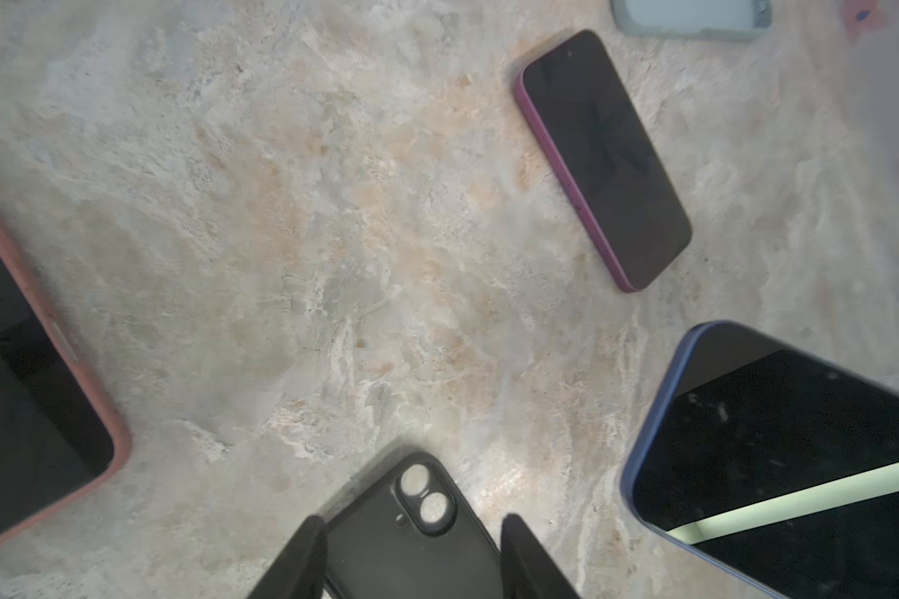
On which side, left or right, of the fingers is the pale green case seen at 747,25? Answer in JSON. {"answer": "right"}
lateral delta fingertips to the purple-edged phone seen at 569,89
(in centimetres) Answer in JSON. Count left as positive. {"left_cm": -9.7}
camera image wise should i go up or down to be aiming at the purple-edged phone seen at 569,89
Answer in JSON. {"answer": "up"}
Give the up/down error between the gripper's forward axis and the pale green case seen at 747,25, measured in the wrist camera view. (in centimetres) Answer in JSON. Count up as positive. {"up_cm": 15.9}
